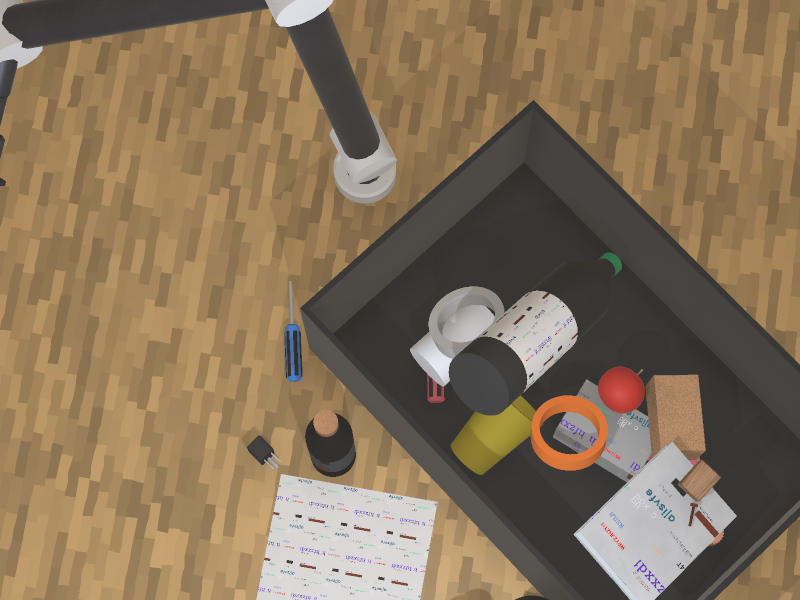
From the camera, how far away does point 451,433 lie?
2.583 metres

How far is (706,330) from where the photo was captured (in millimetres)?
2560

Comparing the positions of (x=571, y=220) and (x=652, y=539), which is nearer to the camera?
(x=652, y=539)

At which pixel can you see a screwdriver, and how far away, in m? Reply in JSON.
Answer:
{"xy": [293, 346], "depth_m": 2.595}

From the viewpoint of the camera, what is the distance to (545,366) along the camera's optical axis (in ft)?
7.815

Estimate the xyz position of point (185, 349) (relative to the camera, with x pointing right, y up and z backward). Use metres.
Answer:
(-0.288, -0.067, -2.617)

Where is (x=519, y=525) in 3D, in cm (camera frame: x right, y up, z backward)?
(15.7, -29.6, -255.2)

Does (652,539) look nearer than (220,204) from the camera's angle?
Yes

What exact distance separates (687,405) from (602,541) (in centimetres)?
22.9

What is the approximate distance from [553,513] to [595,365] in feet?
0.681

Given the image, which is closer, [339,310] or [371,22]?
[339,310]

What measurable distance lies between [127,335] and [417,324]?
1.283 ft

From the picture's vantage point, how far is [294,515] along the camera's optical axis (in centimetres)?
256.0

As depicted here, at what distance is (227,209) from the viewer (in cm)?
266.5

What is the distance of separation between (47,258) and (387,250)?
0.496m

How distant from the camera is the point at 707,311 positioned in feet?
8.191

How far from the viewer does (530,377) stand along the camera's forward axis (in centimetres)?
235.7

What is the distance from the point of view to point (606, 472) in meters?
2.568
